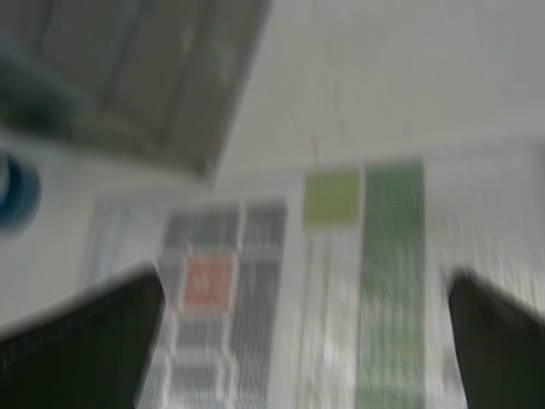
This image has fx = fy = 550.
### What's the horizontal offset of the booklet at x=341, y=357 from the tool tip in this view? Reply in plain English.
From here, 1.4 cm to the right.

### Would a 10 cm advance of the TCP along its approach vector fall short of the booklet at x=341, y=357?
nope

